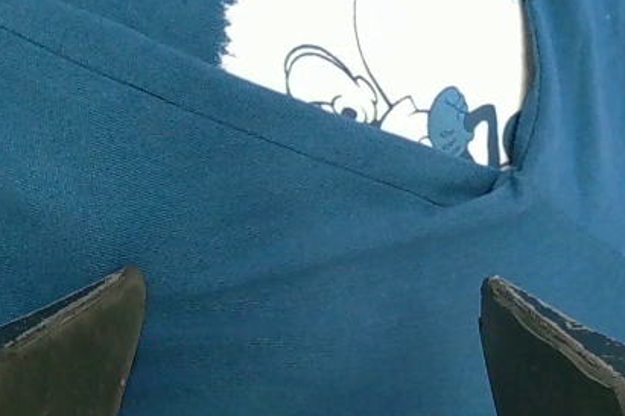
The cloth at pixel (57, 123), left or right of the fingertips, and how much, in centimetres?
left by 6

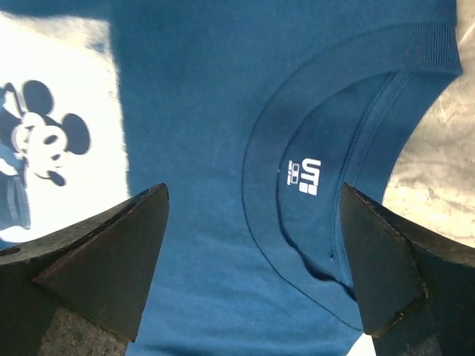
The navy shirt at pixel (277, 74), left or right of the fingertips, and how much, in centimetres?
right by 1

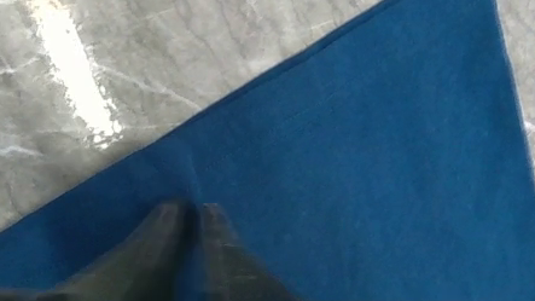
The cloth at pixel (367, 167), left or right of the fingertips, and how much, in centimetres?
right by 8

